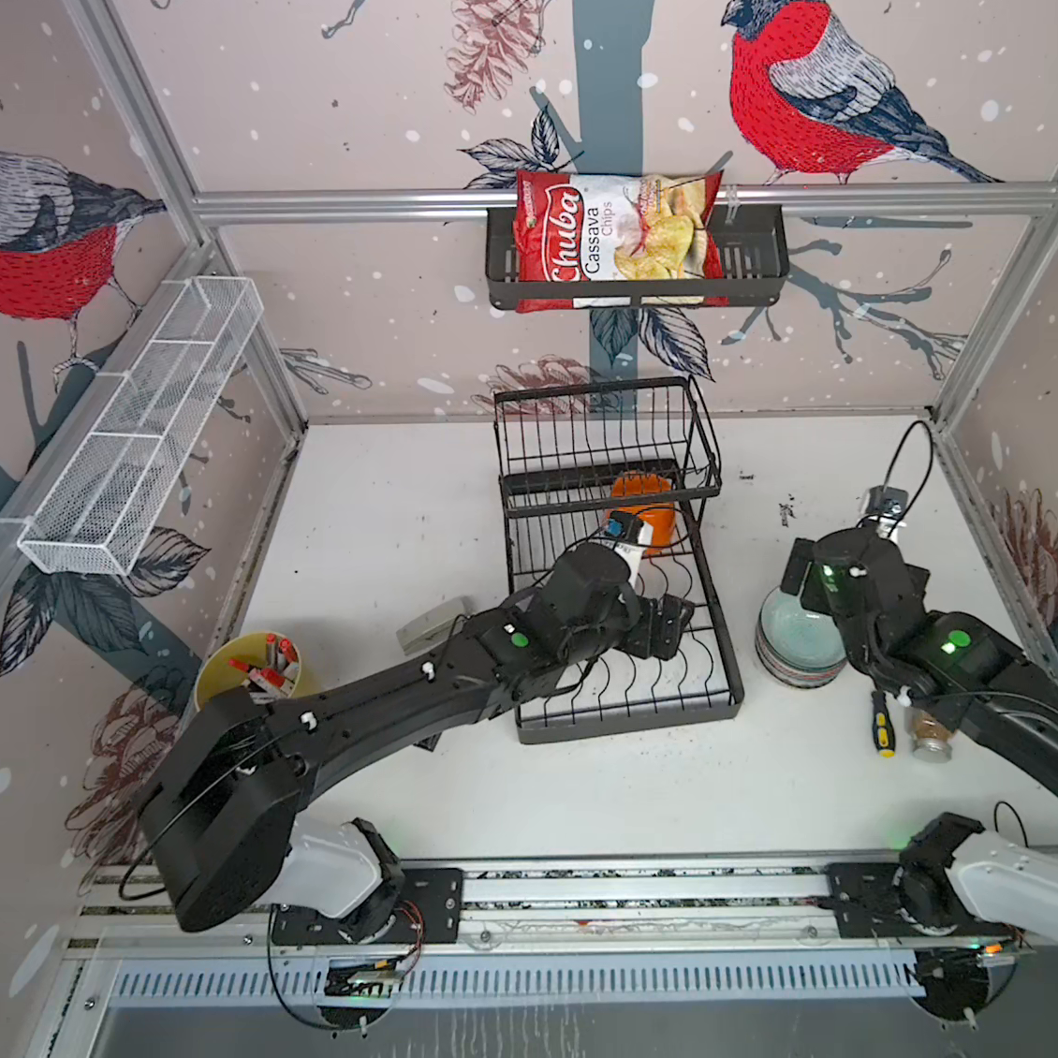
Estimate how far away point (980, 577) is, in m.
1.028
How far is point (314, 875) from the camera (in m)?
0.549
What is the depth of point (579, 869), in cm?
78.2
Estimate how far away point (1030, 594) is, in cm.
104.5
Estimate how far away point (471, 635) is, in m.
0.584
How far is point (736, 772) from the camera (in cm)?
84.5
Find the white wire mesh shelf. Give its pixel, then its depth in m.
(191, 332), 0.910 m
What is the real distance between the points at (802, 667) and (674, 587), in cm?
23.1
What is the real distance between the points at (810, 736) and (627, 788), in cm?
24.4
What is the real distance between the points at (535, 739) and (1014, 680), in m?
0.540
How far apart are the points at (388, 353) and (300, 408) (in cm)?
22.4
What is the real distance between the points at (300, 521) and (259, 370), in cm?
27.5
